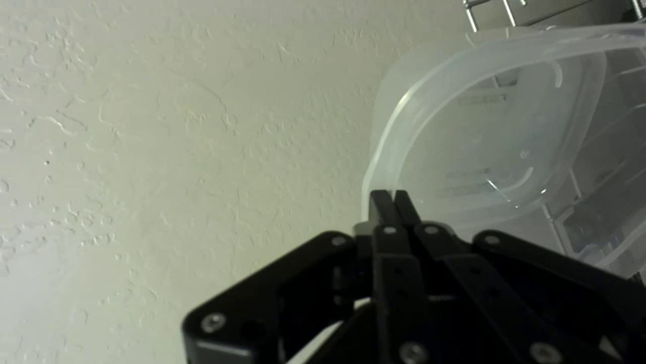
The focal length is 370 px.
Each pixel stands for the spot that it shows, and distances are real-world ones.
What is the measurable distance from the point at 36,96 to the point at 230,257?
0.191 m

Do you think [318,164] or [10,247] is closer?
[10,247]

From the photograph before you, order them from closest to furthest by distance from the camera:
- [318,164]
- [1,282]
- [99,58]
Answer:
[1,282] → [99,58] → [318,164]

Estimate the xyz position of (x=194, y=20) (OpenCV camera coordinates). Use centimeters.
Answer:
(-11.8, -14.6, 33.3)

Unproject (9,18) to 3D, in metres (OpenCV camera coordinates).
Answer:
(-0.235, -0.122, 0.276)

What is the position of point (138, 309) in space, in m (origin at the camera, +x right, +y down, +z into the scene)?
(-0.146, 0.099, 0.289)

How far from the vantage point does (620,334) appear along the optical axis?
0.294ft

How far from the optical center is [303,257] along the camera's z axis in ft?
0.364

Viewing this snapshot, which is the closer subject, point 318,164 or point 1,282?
point 1,282

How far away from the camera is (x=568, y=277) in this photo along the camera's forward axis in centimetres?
10.2

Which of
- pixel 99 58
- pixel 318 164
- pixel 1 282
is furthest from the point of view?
pixel 318 164

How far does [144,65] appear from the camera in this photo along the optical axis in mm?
311

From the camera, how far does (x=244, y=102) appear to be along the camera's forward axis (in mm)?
344

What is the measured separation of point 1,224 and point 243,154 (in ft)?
0.589

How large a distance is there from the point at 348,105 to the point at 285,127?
78 millimetres

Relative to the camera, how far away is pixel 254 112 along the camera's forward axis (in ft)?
1.138

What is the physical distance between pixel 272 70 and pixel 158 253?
196mm

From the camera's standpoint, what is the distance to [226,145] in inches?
13.07

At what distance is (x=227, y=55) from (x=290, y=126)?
86 millimetres

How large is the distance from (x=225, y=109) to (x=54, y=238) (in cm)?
16.5

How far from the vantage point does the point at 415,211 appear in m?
0.146

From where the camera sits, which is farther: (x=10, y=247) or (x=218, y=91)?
(x=218, y=91)

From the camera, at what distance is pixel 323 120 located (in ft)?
1.242
